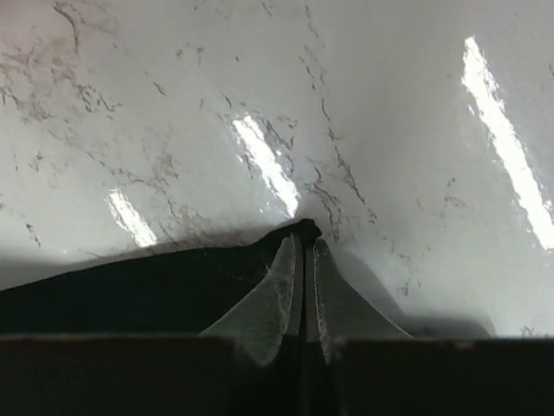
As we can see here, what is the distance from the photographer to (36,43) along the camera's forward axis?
145 mm

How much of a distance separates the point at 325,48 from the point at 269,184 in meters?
0.045

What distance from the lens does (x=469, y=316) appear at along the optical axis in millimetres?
153

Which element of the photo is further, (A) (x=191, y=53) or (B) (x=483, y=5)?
(A) (x=191, y=53)

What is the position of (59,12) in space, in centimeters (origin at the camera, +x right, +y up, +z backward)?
(-6.3, 5.6, -13.9)

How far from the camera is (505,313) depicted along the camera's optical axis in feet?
0.489

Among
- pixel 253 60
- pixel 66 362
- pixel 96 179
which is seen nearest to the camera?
pixel 66 362

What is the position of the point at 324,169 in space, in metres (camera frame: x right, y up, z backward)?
(0.014, 0.012, -0.142)

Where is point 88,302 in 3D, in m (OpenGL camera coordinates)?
(-0.069, -0.035, -0.183)

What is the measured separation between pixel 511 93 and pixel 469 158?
0.068 feet

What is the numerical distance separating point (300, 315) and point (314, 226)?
0.205 feet

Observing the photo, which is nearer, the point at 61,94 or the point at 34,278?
the point at 61,94

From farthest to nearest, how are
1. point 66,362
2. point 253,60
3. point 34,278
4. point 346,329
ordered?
point 34,278 → point 253,60 → point 346,329 → point 66,362

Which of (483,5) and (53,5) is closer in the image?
(483,5)

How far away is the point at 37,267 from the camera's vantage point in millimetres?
188

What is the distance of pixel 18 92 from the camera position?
0.155 metres

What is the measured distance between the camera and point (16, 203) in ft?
0.577

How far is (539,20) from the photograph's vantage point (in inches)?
4.33

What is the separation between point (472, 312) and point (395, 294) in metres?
0.025

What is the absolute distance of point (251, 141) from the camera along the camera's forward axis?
14.3 cm

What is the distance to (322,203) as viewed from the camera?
0.147 meters

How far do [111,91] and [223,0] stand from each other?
0.149ft

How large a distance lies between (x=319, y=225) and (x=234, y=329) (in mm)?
73
